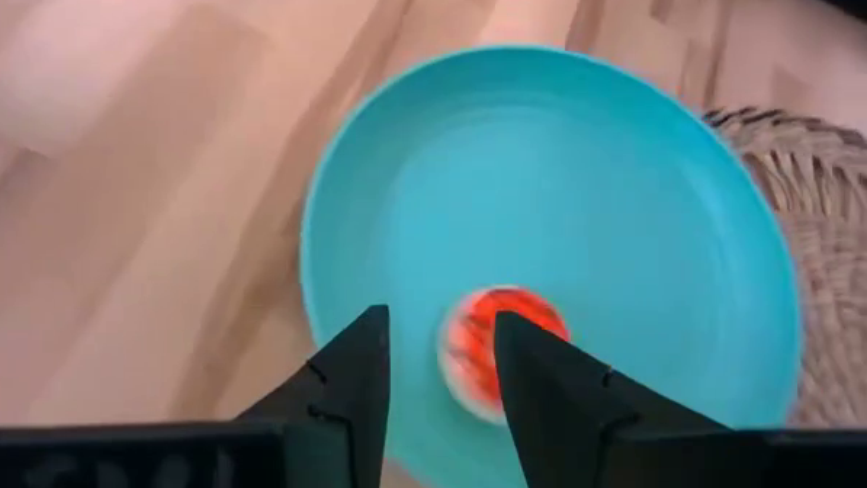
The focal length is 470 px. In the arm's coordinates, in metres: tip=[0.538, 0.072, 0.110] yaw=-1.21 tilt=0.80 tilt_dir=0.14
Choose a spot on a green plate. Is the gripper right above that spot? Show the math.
Green plate: pixel (635, 199)
Going straight down, the gripper lands at: (388, 380)
Error right in the picture ≈ 0.110 m
Error up in the picture ≈ 0.081 m
Picture right, in the arm's axes = (cos(yaw), sin(yaw)) = (cos(-1.21), sin(-1.21)) = (0.353, -0.936)
Picture up, in the arm's axes = (-sin(yaw), cos(yaw)) = (0.936, 0.353)
Move = error right · picture right + error up · picture up = 0.110 · (0.353, -0.936) + 0.081 · (0.936, 0.353) = (0.115, -0.074) m
Target = tip + move = (0.538, 0.072) + (0.115, -0.074) = (0.653, -0.002) m
Length of the move = √(0.115² + (-0.074)²) = 0.137 m
Lined up (within 0.02 m)? 0.137 ≥ 0.02, so no
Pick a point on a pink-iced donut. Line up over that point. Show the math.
Pink-iced donut: pixel (474, 339)
Going straight down, the gripper lands at: (388, 380)
Error right in the picture ≈ 0.024 m
Error up in the picture ≈ 0.011 m
Picture right, in the arm's axes = (cos(yaw), sin(yaw)) = (cos(-1.21), sin(-1.21)) = (0.353, -0.936)
Picture up, in the arm's axes = (-sin(yaw), cos(yaw)) = (0.936, 0.353)
Move = error right · picture right + error up · picture up = 0.024 · (0.353, -0.936) + 0.011 · (0.936, 0.353) = (0.019, -0.019) m
Target = tip + move = (0.538, 0.072) + (0.019, -0.019) = (0.557, 0.053) m
Length of the move = √(0.019² + (-0.019)²) = 0.027 m
Already lined up (within 0.02 m)? 0.027 ≥ 0.02, so no
